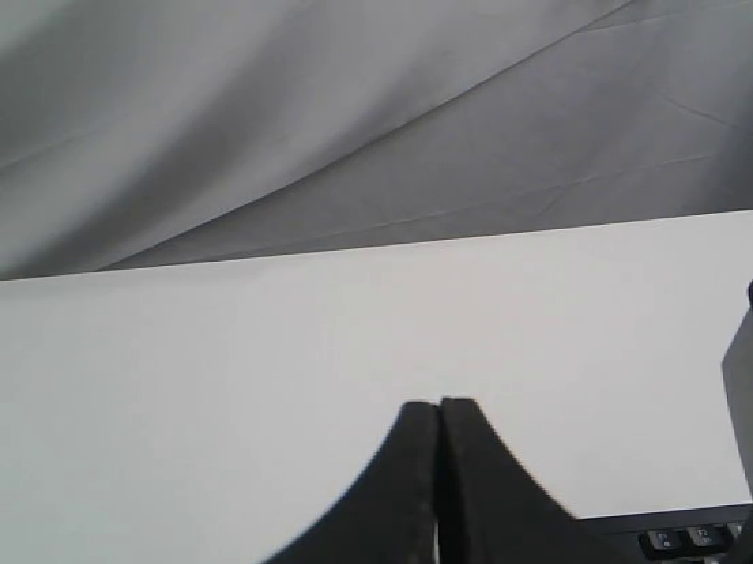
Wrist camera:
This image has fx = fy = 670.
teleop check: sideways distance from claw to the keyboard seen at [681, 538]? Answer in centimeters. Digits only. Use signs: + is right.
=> 11.3
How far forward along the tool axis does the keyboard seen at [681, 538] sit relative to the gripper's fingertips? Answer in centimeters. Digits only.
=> 15.2
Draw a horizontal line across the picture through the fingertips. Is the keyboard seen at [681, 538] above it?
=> no
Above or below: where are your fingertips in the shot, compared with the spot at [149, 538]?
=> above
